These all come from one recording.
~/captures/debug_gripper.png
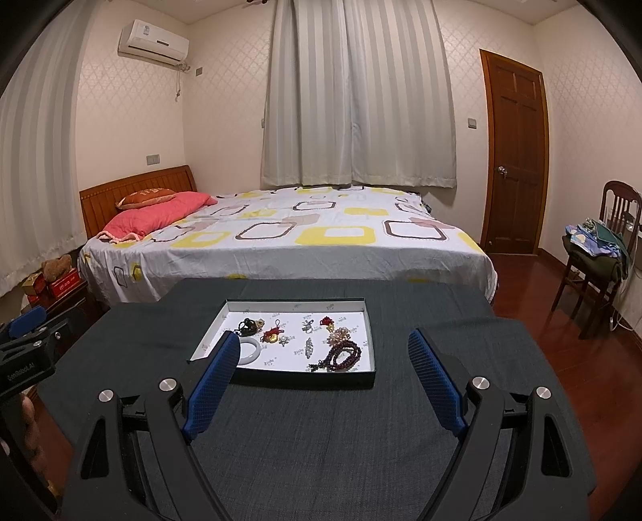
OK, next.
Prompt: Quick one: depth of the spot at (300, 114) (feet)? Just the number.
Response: 5.7

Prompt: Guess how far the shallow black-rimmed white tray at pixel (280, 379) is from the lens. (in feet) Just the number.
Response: 1.2

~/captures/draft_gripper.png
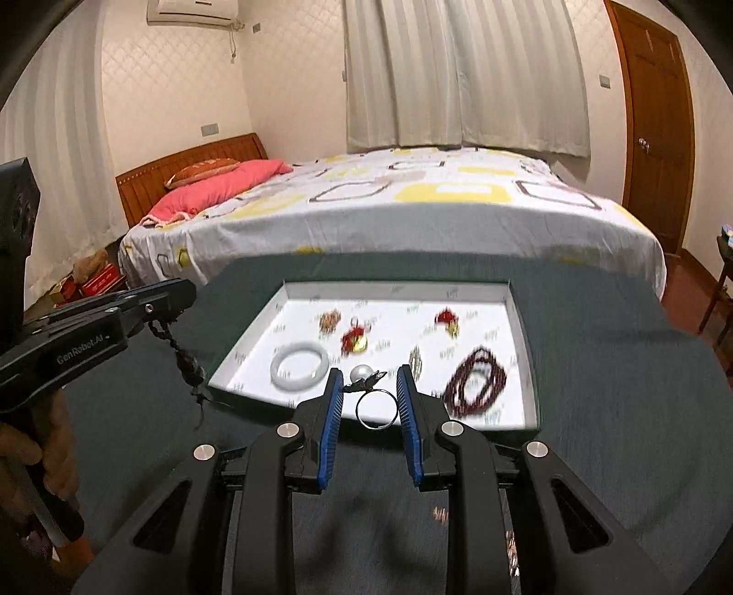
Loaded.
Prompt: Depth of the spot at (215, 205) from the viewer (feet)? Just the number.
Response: 3.7

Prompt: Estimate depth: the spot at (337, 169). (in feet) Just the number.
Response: 4.1

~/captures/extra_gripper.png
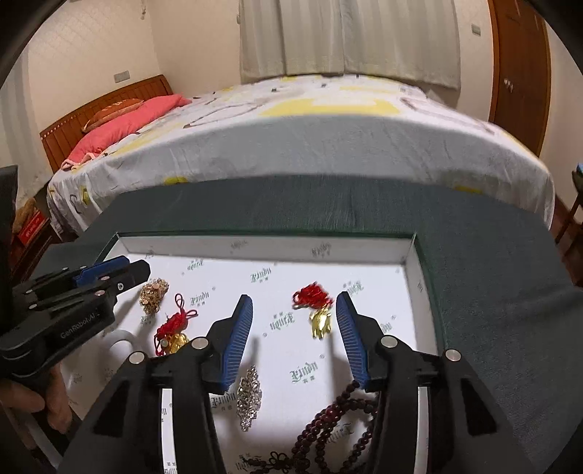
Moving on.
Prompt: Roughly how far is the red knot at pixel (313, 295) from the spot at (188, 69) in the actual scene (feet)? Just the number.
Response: 7.3

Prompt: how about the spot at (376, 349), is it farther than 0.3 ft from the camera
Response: no

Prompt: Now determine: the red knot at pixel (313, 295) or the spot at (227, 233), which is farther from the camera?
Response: spot at (227, 233)

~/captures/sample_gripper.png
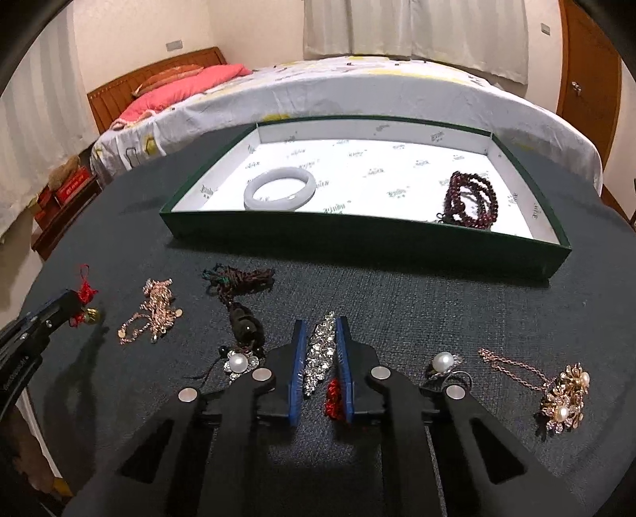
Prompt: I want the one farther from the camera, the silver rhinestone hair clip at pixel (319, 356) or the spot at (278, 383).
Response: silver rhinestone hair clip at pixel (319, 356)

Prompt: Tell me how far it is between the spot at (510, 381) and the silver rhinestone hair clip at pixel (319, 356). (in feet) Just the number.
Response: 0.4

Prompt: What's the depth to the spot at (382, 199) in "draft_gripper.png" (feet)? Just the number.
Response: 2.0

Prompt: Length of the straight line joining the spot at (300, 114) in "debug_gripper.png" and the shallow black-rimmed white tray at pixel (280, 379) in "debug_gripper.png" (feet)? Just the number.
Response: 6.5

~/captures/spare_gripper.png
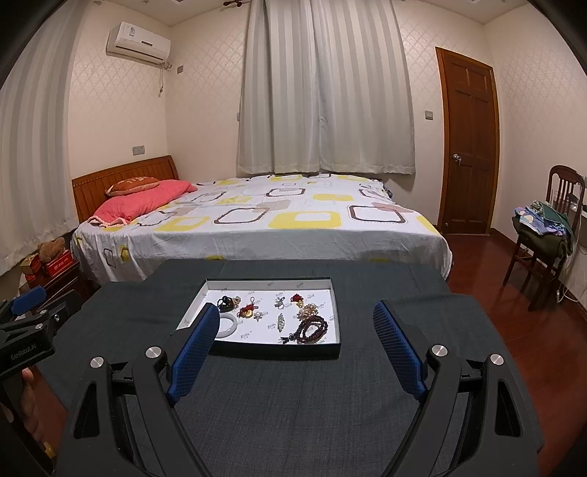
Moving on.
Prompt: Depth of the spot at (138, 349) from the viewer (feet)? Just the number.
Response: 1.2

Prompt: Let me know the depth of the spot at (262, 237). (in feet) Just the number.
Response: 2.5

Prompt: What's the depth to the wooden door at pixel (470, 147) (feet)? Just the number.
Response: 5.3

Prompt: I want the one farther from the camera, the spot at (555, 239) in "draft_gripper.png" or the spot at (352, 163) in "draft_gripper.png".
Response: spot at (352, 163) in "draft_gripper.png"

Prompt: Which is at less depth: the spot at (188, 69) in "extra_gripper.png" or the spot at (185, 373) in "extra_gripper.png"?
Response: spot at (185, 373) in "extra_gripper.png"

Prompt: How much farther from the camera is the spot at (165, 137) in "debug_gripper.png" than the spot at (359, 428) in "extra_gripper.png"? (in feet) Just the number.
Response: 5.3

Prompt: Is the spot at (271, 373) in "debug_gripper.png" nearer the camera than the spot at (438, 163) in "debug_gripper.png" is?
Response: yes

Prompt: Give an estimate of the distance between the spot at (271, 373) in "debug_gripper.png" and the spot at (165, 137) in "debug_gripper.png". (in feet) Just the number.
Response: 7.9

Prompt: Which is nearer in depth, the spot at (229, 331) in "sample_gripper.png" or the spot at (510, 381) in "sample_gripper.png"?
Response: spot at (510, 381) in "sample_gripper.png"

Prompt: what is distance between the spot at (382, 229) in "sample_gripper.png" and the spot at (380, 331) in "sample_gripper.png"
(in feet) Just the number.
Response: 0.2

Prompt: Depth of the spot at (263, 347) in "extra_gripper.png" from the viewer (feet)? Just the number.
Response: 0.5

